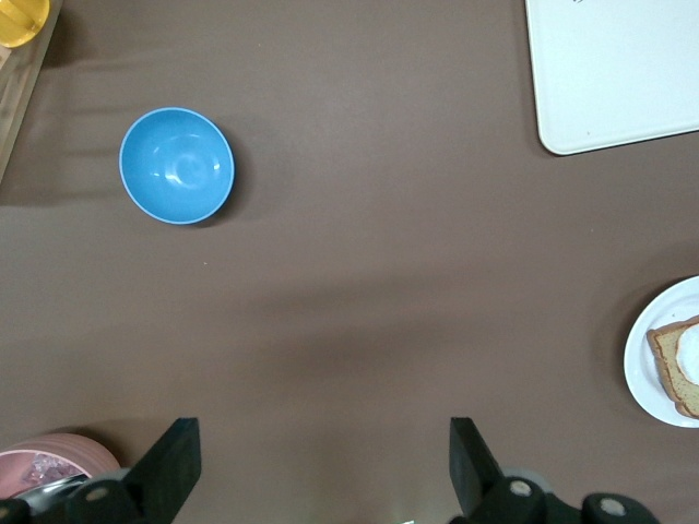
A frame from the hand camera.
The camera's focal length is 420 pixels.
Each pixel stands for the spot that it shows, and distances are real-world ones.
Point (459, 21) lies at a distance from point (238, 355) of about 0.53 m.
In this image, the depth of point (60, 425) is roughly 0.61 m.
Point (618, 334) lies at roughly 0.60 m from the camera.
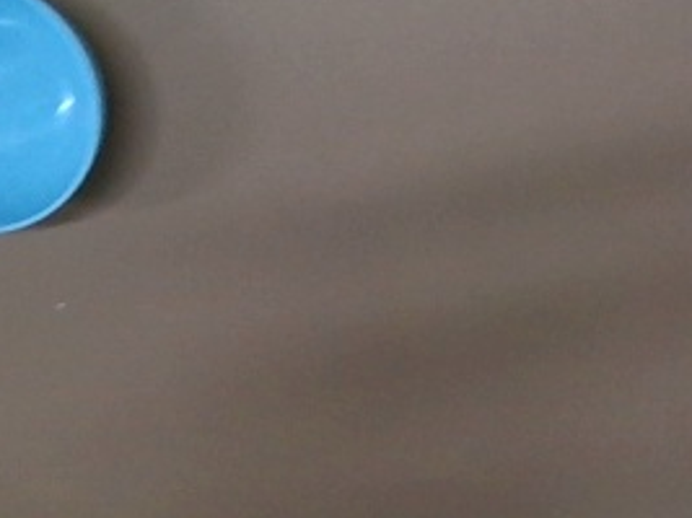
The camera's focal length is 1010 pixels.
Point (97, 141) lies at a distance from point (491, 488) of about 0.31 m.
In this image, the depth of point (97, 141) is roughly 0.55 m.
Point (133, 363) lies at roughly 0.63 m from the camera.
